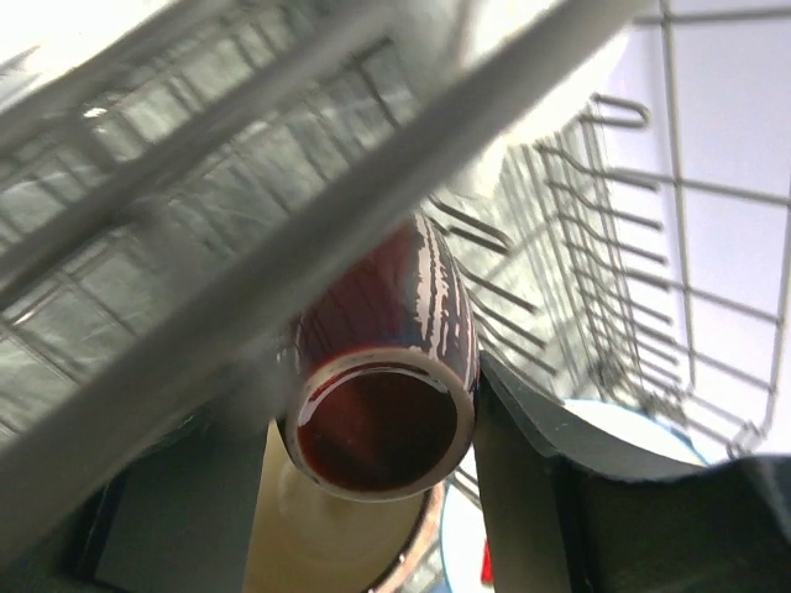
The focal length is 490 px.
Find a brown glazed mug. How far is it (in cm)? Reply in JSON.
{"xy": [377, 425], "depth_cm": 11.8}
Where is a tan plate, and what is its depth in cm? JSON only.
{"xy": [352, 544], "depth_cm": 22.0}
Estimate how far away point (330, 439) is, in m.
0.115
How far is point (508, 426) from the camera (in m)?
0.097
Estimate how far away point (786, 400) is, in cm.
41.2
